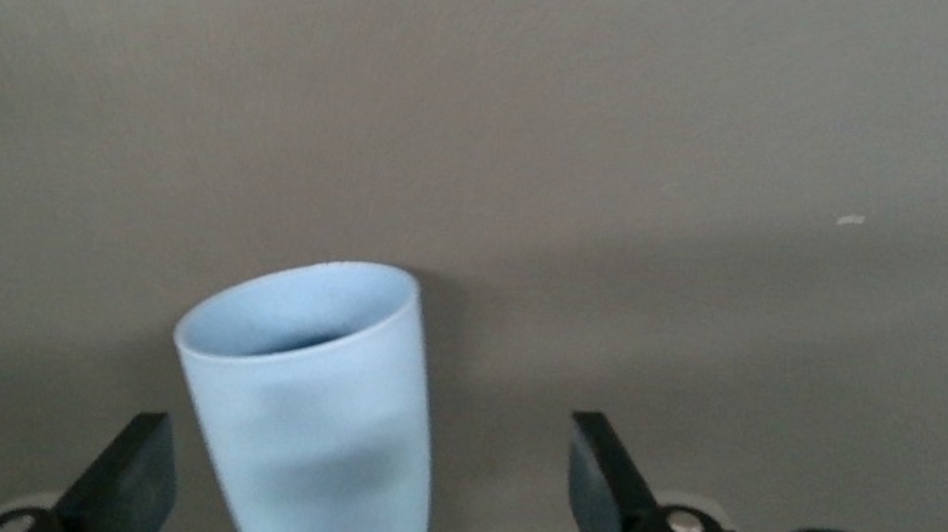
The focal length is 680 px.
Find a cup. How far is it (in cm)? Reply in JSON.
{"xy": [302, 360], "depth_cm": 20.6}
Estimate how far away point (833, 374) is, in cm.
27.4
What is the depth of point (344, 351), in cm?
21.0
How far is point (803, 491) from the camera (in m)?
0.28
